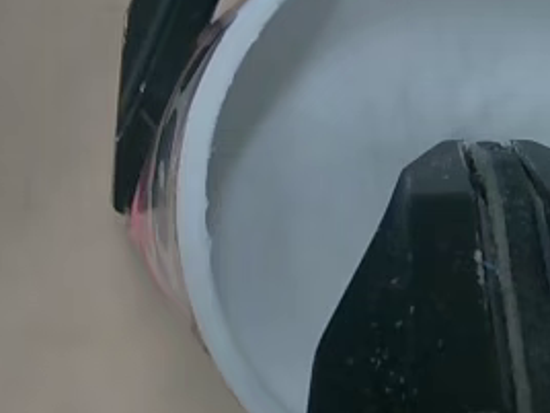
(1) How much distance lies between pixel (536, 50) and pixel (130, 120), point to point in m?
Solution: 0.086
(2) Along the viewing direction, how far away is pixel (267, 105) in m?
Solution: 0.102
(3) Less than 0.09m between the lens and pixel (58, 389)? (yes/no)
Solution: no
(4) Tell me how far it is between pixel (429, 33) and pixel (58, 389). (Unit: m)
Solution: 0.139
